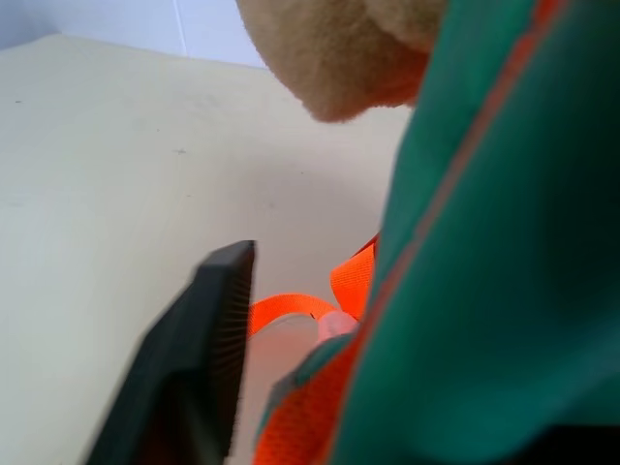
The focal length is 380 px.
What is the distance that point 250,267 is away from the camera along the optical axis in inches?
3.57

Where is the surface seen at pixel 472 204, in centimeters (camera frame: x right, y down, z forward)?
(1.9, -0.3, 4.3)

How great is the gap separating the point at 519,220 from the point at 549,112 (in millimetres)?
17

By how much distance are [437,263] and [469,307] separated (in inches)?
0.58

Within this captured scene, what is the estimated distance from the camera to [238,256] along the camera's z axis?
86mm

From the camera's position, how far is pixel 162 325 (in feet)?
0.224

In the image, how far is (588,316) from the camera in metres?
0.058

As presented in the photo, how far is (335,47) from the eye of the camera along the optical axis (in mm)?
64

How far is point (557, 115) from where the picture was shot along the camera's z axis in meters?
0.053

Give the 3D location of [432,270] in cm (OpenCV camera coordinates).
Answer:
(1.7, 0.5, 5.2)

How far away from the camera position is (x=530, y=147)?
41 mm

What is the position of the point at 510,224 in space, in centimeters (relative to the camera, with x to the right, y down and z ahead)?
(2.5, -0.1, 4.6)

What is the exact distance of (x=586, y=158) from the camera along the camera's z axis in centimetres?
5.2

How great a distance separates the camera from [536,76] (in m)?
0.039
